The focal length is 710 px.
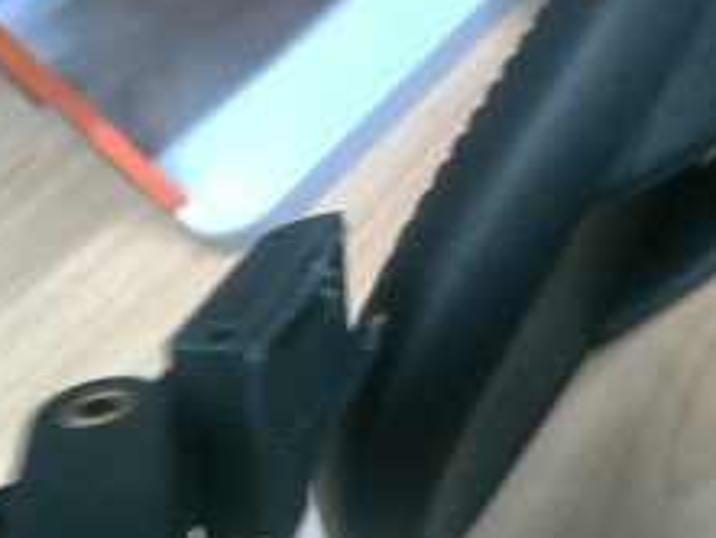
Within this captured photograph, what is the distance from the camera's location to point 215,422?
7.4cm

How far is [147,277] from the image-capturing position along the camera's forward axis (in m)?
0.252

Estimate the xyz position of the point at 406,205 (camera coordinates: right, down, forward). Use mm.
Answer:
(16, -20, 224)

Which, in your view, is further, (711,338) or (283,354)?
(711,338)

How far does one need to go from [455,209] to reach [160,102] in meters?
0.211

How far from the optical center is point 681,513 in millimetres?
145

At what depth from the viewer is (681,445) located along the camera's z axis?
0.152 metres

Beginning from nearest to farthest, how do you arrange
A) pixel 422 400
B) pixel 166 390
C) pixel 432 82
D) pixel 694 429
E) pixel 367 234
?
pixel 166 390, pixel 422 400, pixel 694 429, pixel 367 234, pixel 432 82

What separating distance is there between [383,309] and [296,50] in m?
0.200

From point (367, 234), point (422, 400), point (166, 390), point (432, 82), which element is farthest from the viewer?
point (432, 82)

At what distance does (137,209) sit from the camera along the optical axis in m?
0.274

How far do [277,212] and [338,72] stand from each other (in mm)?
63

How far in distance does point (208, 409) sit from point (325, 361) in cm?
1.8

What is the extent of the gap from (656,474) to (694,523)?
0.52 inches

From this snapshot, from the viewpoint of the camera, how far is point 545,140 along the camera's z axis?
0.105 m

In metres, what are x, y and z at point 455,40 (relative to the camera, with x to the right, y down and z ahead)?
(0.035, -0.082, 0.249)

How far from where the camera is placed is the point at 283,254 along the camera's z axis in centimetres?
9.3

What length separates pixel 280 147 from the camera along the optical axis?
0.824ft

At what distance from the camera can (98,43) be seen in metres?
0.334

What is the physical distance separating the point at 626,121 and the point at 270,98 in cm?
18.4

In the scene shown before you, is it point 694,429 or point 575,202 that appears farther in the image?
point 694,429

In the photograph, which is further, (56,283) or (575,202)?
(56,283)

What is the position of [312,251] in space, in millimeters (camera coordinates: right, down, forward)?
(-5, -2, 92)
